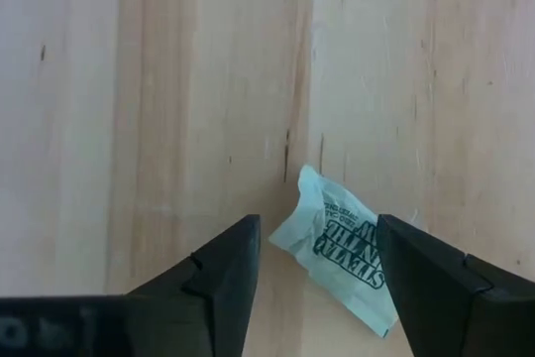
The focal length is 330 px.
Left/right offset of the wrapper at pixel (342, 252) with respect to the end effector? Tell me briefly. Best guess: 0.5 cm to the right.
